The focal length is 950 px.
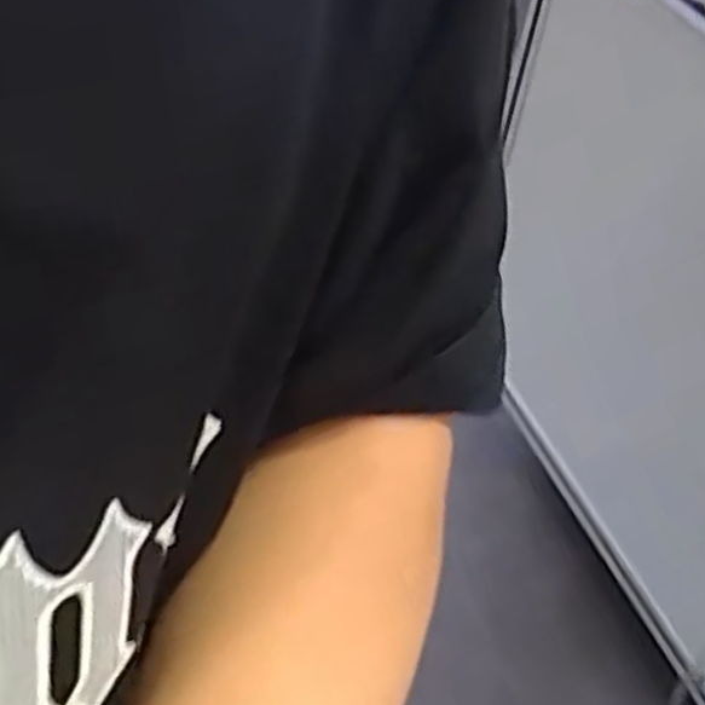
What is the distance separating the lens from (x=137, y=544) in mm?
208

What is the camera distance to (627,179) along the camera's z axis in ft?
3.161

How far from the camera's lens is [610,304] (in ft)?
3.422

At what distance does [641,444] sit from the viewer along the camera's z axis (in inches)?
41.72

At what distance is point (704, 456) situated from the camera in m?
0.983

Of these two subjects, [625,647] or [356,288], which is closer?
[356,288]

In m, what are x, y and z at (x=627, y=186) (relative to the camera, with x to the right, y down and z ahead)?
(0.288, -0.173, 0.967)

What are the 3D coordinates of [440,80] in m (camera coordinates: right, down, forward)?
(0.021, -0.065, 0.221)

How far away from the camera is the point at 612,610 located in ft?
3.636

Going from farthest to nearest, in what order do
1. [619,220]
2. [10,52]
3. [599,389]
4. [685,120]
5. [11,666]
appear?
[599,389], [619,220], [685,120], [11,666], [10,52]

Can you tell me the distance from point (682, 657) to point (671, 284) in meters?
0.408

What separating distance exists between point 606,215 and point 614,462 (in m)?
0.293

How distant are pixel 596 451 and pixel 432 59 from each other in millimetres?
957

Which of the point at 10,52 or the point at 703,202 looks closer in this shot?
the point at 10,52

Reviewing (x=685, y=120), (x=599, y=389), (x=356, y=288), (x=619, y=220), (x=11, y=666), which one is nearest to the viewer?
(x=11, y=666)

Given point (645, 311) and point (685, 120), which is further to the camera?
point (645, 311)

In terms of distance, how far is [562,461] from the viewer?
115.9 cm

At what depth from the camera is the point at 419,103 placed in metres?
0.221

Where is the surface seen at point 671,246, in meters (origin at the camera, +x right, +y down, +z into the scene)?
(0.324, -0.107, 0.936)

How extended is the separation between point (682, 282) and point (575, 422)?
25.5cm

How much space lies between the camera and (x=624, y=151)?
37.65 inches

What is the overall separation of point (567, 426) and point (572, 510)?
10.6 centimetres

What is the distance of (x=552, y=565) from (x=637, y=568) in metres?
0.115
